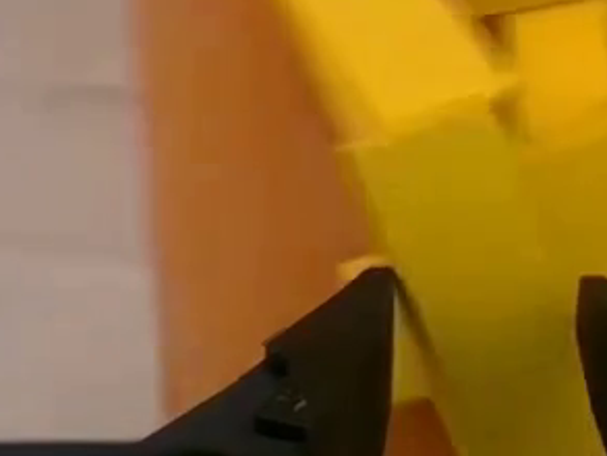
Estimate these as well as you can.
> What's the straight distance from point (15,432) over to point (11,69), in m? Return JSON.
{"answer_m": 0.096}
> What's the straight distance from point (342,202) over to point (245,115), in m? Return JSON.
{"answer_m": 0.035}
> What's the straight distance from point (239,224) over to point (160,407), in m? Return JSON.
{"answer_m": 0.048}
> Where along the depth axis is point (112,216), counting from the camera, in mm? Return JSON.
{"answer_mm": 184}
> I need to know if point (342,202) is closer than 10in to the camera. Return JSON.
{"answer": true}
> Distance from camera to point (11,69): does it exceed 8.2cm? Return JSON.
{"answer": true}
